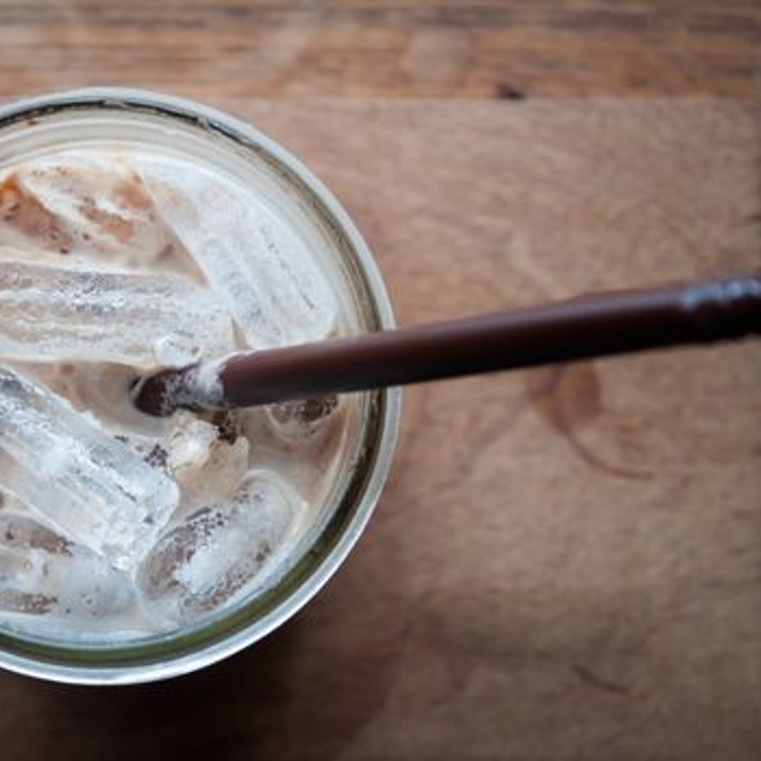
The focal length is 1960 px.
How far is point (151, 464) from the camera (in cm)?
26.4
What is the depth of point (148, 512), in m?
0.259
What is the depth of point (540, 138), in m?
0.310
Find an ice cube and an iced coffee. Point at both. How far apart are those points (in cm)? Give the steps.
Ice cube: at (85, 316), depth: about 26.2 cm
Iced coffee: at (64, 379), depth: about 27.1 cm
Offset in the image plane: about 0.9 cm
Depth offset = 27.1 - 26.2 = 0.9 cm
Total distance = sqrt(offset in the image plane^2 + depth offset^2) = sqrt(0.9^2 + 0.9^2) = 1.3 cm
